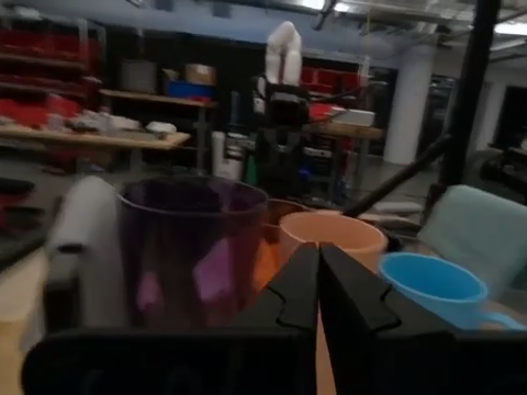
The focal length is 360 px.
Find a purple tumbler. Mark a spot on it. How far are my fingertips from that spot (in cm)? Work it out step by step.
Where the fingertips would meet: pixel (324, 263), depth ≈ 11.0 cm
Purple tumbler: pixel (192, 217), depth ≈ 17.5 cm
Ahead = object depth - fingertip depth = 17.5 - 11.0 = 6.5 cm
Right of the fingertips ≈ -5.9 cm
Down from the fingertips ≈ -1.1 cm
Straight-line distance = sqrt(ahead^2 + right^2 + down^2) = sqrt(6.5^2 + (-5.9)^2 + (-1.1)^2) = 8.8 cm
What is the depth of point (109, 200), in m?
0.21
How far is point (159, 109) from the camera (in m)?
4.76
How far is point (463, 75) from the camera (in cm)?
70.2
